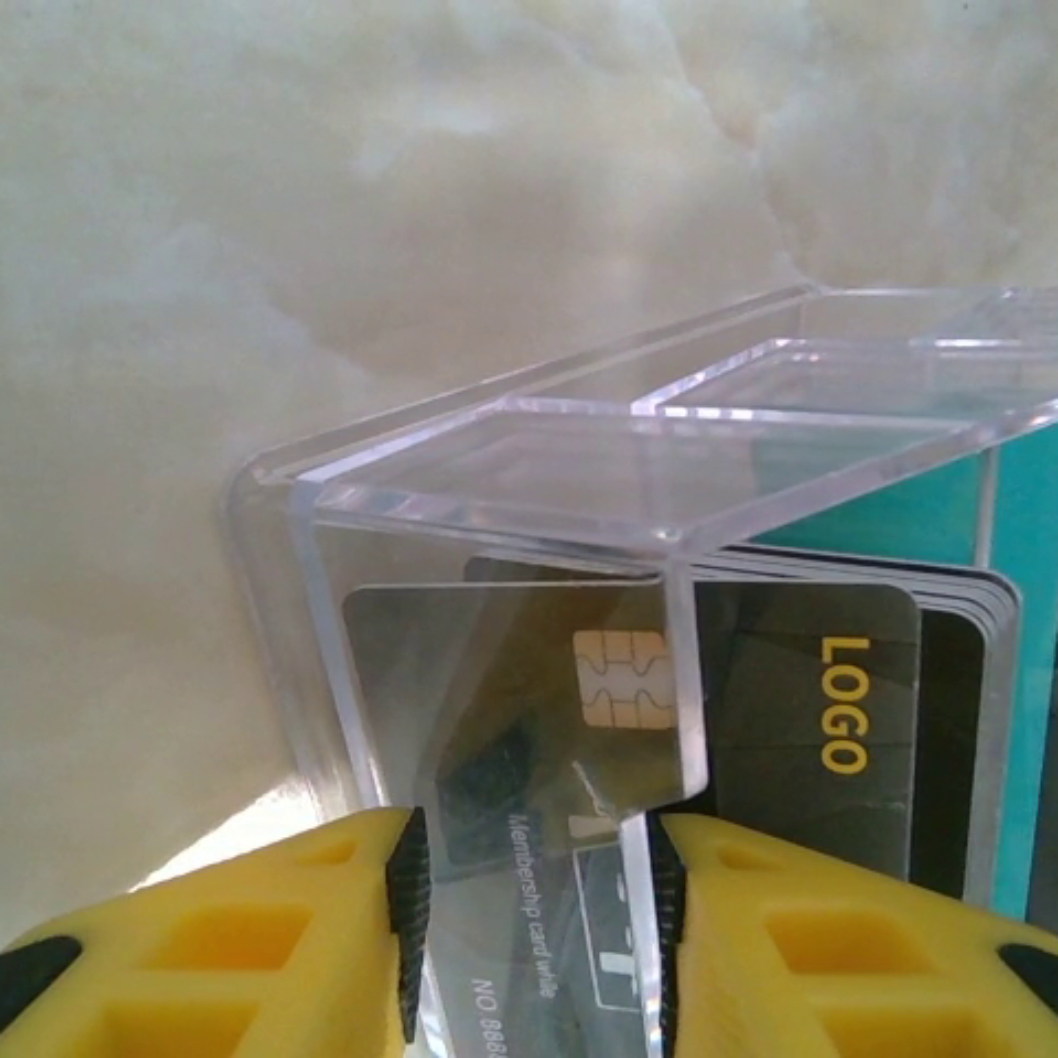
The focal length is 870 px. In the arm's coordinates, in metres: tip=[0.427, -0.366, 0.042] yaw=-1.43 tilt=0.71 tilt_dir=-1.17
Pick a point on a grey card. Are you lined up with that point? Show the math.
Grey card: at (807, 704)
Spot straight below the gripper: (537, 852)
Error right in the image ≈ 0.015 m
Error up in the image ≈ 0.021 m
Image right, in the arm's axes = (cos(yaw), sin(yaw)) = (cos(-1.43), sin(-1.43)) = (0.140, -0.990)
Image up, in the arm's axes = (-sin(yaw), cos(yaw)) = (0.990, 0.140)
Move = error right * image right + error up * image up = 0.015 * (0.140, -0.990) + 0.021 * (0.990, 0.140) = (0.023, -0.012) m
Goal = tip + move = (0.427, -0.366) + (0.023, -0.012) = (0.450, -0.378) m
Distance to move = sqrt(0.023^2 + (-0.012)^2) = 0.026 m
Lined up (within 0.02 m)? 0.026 >= 0.02, so no
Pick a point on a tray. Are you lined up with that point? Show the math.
Tray: at (503, 441)
Spot straight below the gripper: (537, 852)
Error right in the image ≈ 0.010 m, ignoring height (the point only appears left of the landing spot because of the viewpoint)
Error up in the image ≈ 0.041 m
Image right, in the arm's axes = (cos(yaw), sin(yaw)) = (cos(-1.43), sin(-1.43)) = (0.140, -0.990)
Image up, in the arm's axes = (-sin(yaw), cos(yaw)) = (0.990, 0.140)
Move = error right * image right + error up * image up = 0.010 * (0.140, -0.990) + 0.041 * (0.990, 0.140) = (0.042, -0.004) m
Goal = tip + move = (0.427, -0.366) + (0.042, -0.004) = (0.469, -0.370) m
Distance to move = sqrt(0.042^2 + (-0.004)^2) = 0.042 m
Lined up (within 0.02 m)? 0.042 >= 0.02, so no
